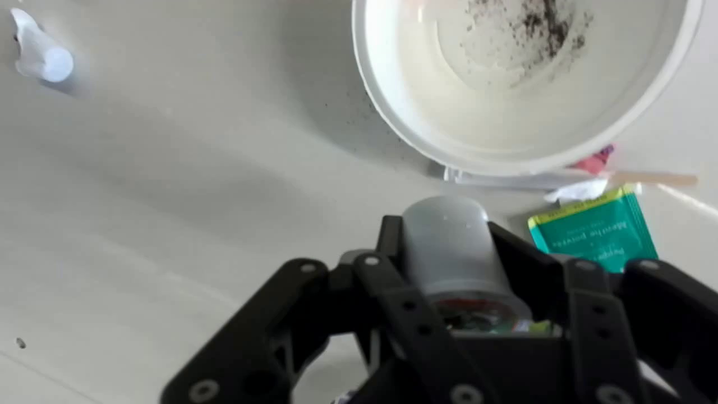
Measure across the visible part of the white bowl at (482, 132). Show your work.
Physical size: about 14.0 cm
Edge pixels: (365, 88), (663, 88)
Size in the image = 663 - 365 = 298 px
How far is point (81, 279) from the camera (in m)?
0.391
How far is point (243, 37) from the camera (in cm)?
27.7
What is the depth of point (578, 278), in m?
0.116
